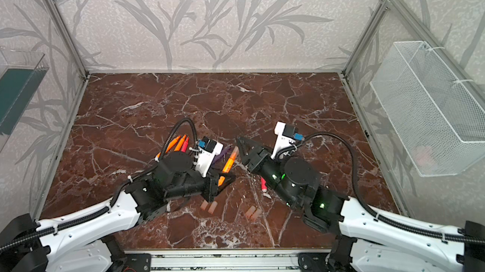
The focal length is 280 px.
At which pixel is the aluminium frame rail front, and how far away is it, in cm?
(169, 269), 76.1 cm
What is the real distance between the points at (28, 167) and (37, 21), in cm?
49.2
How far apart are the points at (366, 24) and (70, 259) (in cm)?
121.6
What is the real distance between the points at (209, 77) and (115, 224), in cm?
79.2
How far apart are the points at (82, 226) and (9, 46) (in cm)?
62.2
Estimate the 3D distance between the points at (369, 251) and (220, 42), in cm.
85.2
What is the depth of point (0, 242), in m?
0.44
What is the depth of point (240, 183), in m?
0.91
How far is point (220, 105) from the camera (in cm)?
112.0
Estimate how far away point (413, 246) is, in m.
0.47
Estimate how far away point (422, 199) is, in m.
0.87
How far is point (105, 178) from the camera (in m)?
0.92
